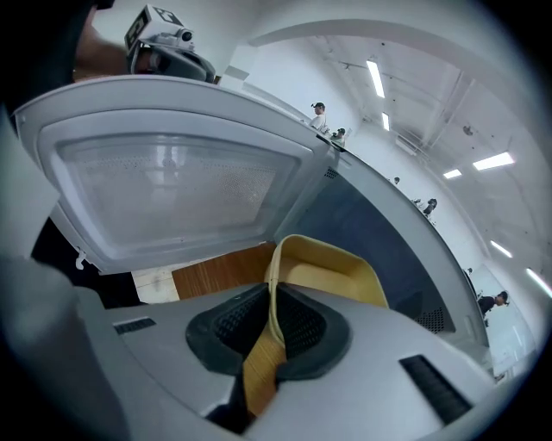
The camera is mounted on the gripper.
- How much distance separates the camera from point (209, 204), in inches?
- Roughly 5.5 inches.
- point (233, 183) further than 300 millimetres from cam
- No.
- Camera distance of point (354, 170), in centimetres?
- Roughly 15.6 centimetres from the viewpoint.
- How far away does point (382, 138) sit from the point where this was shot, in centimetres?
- About 363.6 centimetres from the camera.
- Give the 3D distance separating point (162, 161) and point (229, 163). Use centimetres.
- Straight line: 6.0 centimetres.
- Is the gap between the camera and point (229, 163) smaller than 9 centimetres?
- No.
